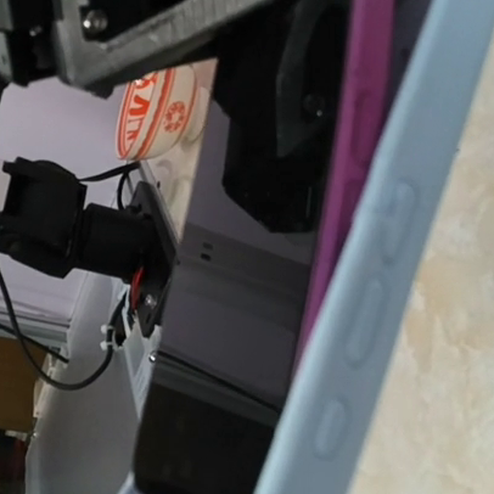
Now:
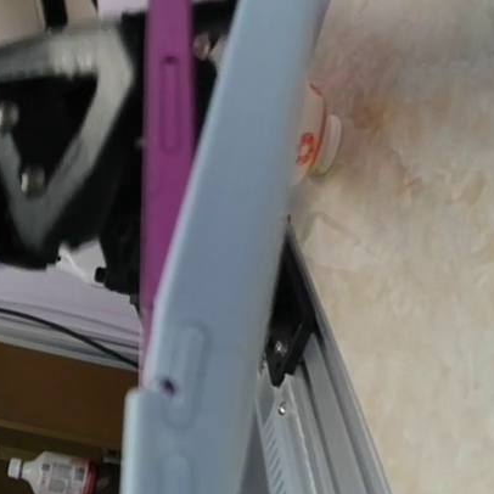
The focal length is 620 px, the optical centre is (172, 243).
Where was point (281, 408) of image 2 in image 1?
[151, 356]
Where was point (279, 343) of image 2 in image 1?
[149, 297]
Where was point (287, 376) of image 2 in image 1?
[156, 327]
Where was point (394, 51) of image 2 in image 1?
hidden
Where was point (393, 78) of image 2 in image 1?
hidden
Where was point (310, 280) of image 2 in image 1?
[178, 238]
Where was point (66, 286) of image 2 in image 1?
out of view
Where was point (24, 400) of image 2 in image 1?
out of view
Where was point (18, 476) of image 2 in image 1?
out of view
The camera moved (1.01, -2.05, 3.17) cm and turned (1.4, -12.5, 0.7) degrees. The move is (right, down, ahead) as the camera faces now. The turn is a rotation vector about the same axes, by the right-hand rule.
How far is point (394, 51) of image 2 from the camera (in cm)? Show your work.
Match in image 1: hidden, so can't triangulate
Depth by eye ~ 40.6 cm
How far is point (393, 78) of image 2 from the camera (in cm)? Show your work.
Match in image 1: hidden, so can't triangulate
Depth by eye ~ 39.7 cm
